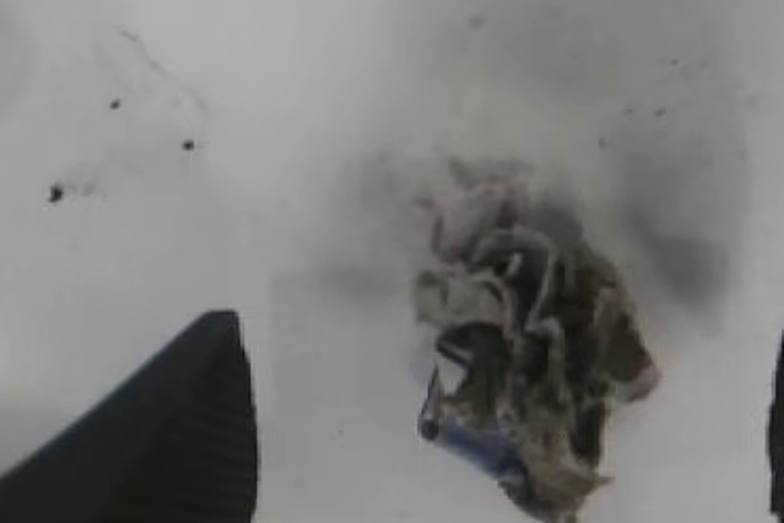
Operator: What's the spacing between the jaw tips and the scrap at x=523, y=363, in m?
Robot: roughly 0.004 m
